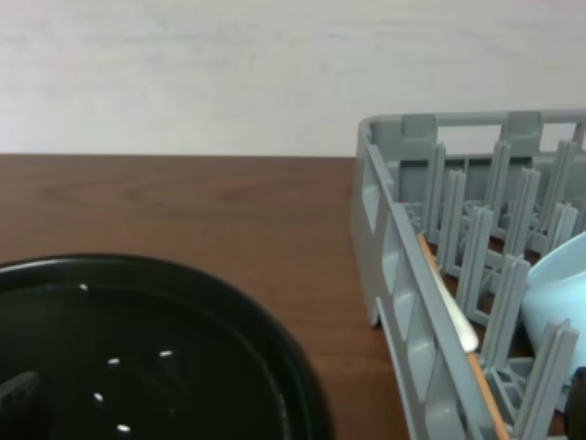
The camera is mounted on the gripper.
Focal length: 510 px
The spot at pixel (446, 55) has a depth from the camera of 54.8 centimetres.
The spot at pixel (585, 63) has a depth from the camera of 53.6 centimetres.
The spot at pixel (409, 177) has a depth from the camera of 46.6 centimetres.
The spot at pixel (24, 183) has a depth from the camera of 58.5 centimetres.
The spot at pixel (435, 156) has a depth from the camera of 41.1 centimetres.
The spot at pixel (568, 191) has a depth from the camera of 42.8 centimetres.
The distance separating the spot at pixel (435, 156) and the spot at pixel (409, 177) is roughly 5.8 centimetres.
